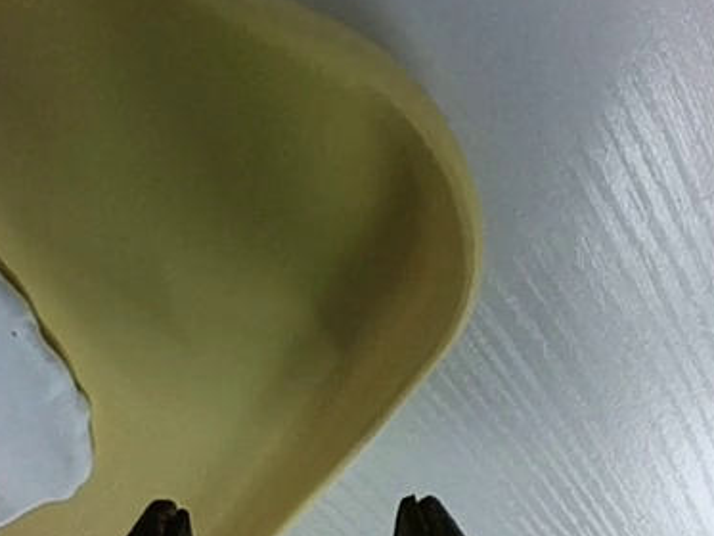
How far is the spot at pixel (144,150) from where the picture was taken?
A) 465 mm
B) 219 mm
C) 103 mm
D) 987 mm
C)
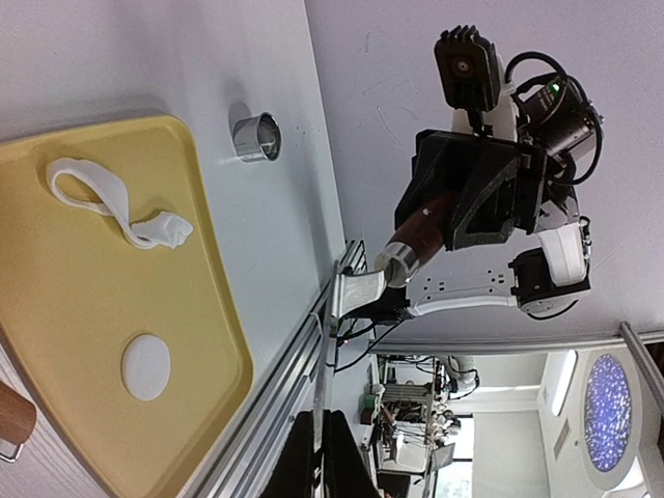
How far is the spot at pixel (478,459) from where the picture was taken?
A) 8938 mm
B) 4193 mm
B)
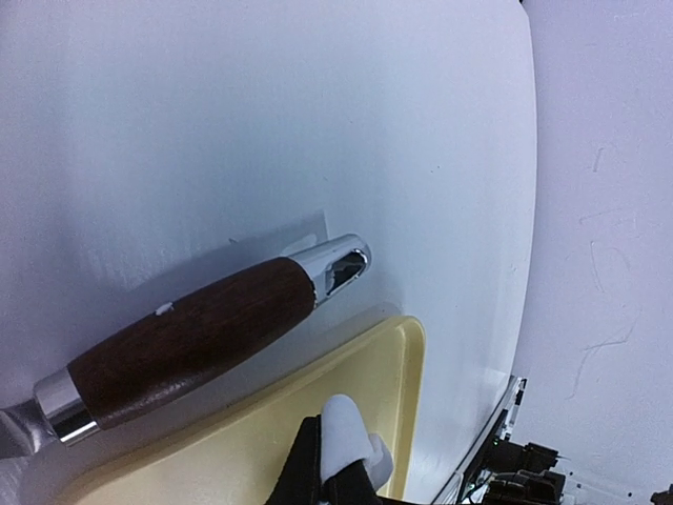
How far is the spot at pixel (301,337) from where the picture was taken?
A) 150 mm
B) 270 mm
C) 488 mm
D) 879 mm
A)
